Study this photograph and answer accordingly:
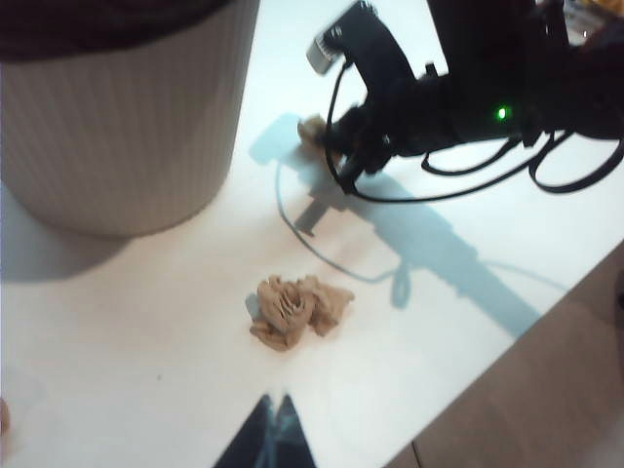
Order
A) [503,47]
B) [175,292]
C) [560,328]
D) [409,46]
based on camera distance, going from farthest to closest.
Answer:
[560,328] > [409,46] > [175,292] > [503,47]

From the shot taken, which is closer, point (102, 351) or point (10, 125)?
point (10, 125)

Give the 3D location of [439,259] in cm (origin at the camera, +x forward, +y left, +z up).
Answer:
(42.2, -11.3, -2.4)

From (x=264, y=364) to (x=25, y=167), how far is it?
208 millimetres

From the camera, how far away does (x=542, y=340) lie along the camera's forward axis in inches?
48.78

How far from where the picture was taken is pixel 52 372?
30.2cm

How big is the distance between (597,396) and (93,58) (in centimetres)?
139.1

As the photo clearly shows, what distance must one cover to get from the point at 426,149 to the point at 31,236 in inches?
12.42

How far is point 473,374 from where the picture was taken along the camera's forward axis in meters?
0.37

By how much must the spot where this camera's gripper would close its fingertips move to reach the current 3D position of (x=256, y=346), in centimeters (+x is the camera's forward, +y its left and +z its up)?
(24.7, 4.0, -4.8)

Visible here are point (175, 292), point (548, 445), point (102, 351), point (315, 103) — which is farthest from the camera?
point (548, 445)

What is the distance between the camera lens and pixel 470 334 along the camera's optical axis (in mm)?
387

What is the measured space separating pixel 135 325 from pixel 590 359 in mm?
1298

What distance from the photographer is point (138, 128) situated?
0.829 ft

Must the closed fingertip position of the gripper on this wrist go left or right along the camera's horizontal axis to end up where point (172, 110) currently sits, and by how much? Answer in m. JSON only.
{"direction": "left", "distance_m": 0.075}

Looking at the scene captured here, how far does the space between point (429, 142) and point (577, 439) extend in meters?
1.12

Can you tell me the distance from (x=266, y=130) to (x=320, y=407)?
0.28 m

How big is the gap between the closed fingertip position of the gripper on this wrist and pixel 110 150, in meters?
0.22

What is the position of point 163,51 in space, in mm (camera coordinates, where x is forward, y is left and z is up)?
(208, 73, 86)

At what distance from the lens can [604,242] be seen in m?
0.48

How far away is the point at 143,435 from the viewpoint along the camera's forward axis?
296 millimetres

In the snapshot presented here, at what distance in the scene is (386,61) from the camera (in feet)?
1.10

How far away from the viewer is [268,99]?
0.48 metres

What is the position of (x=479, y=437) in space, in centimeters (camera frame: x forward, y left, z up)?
(106.7, -38.1, -48.5)

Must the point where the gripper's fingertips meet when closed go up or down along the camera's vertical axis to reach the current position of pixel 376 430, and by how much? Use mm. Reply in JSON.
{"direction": "down", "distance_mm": 107}

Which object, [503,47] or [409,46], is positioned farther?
[409,46]

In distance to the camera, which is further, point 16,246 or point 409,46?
point 409,46
